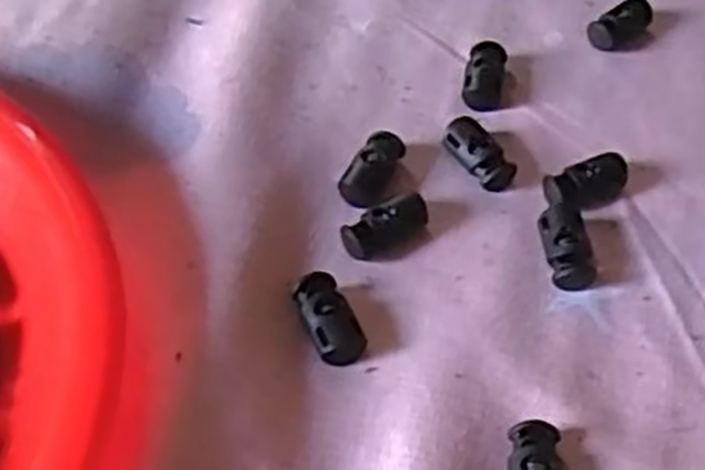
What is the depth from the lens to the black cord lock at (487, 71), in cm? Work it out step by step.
Opposite edges: (489, 40), (480, 111)
Actual size across the line of sight ≈ 2.6 cm
Size in pixels = √((489 - 480)² + (111 - 40)²) = 72 px
Focal length ≈ 930 px
Depth = focal length × actual size / size in pixels = 930 × 2.6 / 72 = 33.6 cm
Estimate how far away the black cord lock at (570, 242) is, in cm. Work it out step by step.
Opposite edges: (555, 203), (580, 291)
Actual size across the line of sight ≈ 2.8 cm
Size in pixels = √((580 - 555)² + (291 - 203)²) = 91 px
Depth = focal length × actual size / size in pixels = 930 × 2.8 / 91 = 28.6 cm
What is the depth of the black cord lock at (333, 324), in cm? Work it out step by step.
Opposite edges: (306, 274), (351, 364)
Actual size across the line of sight ≈ 2.9 cm
Size in pixels = √((351 - 306)² + (364 - 274)²) = 101 px
Depth = focal length × actual size / size in pixels = 930 × 2.9 / 101 = 26.7 cm
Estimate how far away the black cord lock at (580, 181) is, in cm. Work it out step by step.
Opposite edges: (547, 201), (628, 168)
Actual size across the line of sight ≈ 2.9 cm
Size in pixels = √((628 - 547)² + (201 - 168)²) = 87 px
Depth = focal length × actual size / size in pixels = 930 × 2.9 / 87 = 31.0 cm
